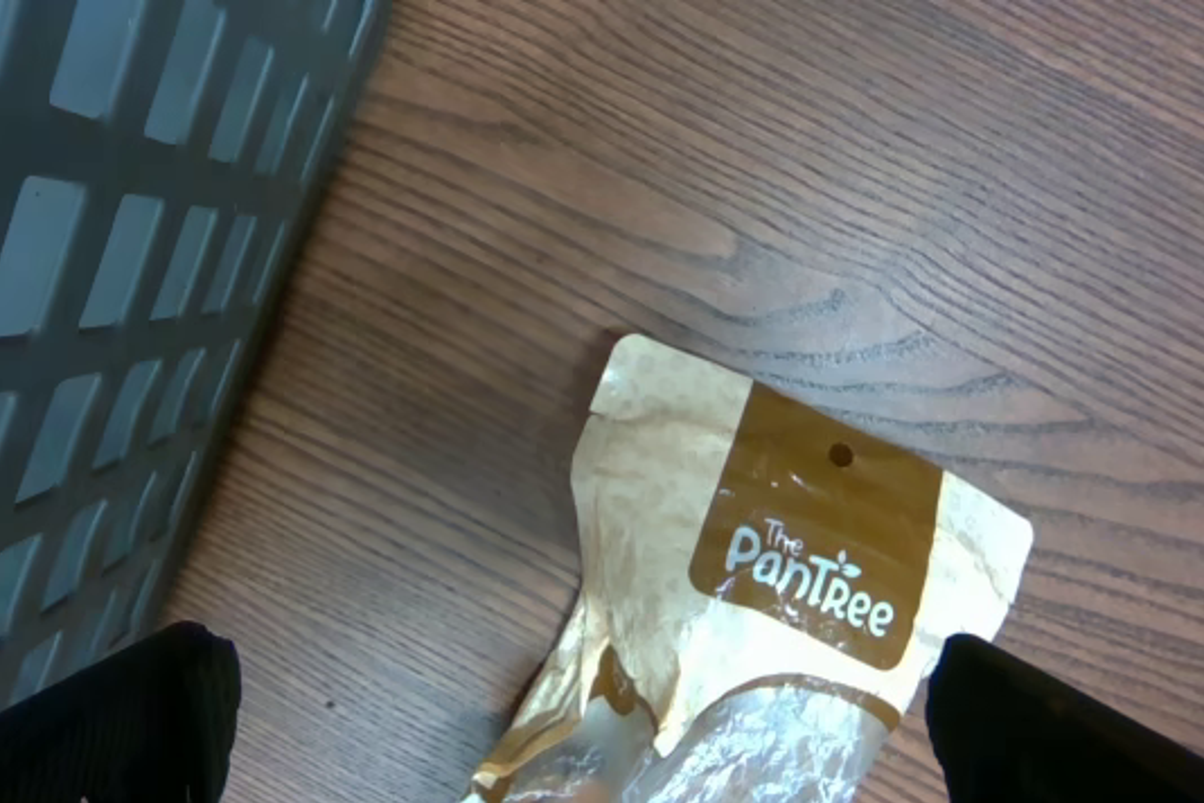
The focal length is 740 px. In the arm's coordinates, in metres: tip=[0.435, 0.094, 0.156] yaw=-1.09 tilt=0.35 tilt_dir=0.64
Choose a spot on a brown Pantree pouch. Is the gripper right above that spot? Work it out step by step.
Brown Pantree pouch: at (794, 553)
Going straight down, the gripper lands at: (595, 472)
Offset right in the image ~ 0.057 m
Offset up in the image ~ -0.020 m
Image right, in the arm's axes = (cos(yaw), sin(yaw)) = (cos(-1.09), sin(-1.09)) = (0.462, -0.887)
Image up, in the arm's axes = (-sin(yaw), cos(yaw)) = (0.887, 0.462)
Move = offset right * image right + offset up * image up = 0.057 * (0.462, -0.887) + (-0.020) * (0.887, 0.462) = (0.009, -0.060) m
Goal = tip + move = (0.435, 0.094) + (0.009, -0.060) = (0.444, 0.034) m
Distance to move = sqrt(0.009**2 + (-0.060)**2) = 0.061 m
Lined up (within 0.02 m)? 0.061 >= 0.02, so no
